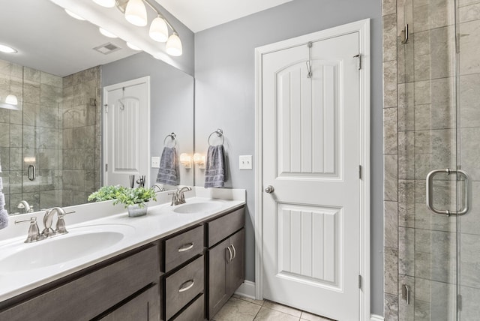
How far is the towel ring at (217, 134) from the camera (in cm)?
205.5
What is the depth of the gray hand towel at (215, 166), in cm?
198.1
